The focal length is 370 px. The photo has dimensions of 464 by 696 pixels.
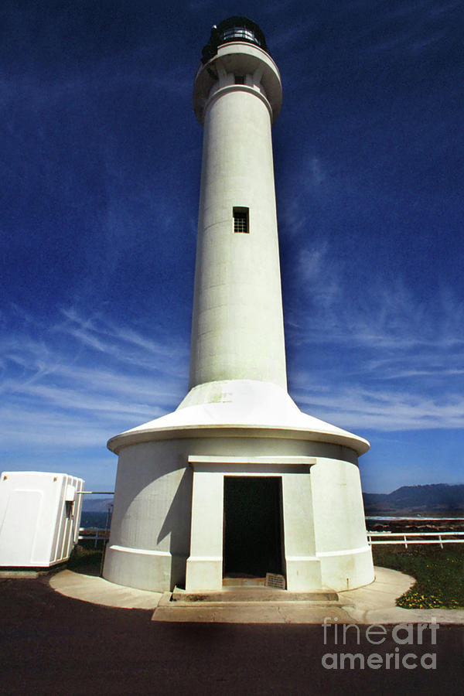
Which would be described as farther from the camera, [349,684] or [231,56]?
[231,56]

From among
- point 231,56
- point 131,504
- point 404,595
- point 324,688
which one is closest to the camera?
point 324,688

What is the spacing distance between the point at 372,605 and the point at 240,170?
45.8 ft

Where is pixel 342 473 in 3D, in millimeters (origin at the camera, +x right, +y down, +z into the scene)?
(3037, 3439, 10109)

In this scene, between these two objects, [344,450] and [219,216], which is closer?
[344,450]

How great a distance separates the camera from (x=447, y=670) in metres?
4.61

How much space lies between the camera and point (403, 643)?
18.0ft

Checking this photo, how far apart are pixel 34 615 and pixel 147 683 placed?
12.7 feet

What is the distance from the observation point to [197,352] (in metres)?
12.6

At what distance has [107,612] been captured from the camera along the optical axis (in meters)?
6.93

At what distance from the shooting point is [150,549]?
8.98 m

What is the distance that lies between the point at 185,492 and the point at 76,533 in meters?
7.44

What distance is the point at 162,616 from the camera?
6.54m

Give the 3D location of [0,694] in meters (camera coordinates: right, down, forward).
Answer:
(-2.49, 3.74, 3.98)

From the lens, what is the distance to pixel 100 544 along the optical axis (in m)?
16.6

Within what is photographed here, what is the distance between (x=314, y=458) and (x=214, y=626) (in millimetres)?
3924

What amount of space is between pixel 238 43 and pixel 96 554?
71.8ft

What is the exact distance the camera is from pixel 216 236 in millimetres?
13445

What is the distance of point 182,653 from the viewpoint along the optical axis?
5.03 metres

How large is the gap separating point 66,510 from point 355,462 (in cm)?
949

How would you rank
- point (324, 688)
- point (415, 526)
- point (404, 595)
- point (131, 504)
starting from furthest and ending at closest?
point (415, 526) → point (131, 504) → point (404, 595) → point (324, 688)

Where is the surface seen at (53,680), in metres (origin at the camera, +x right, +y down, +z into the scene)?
(-2.06, 3.85, 4.27)

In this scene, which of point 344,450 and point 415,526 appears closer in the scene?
point 344,450
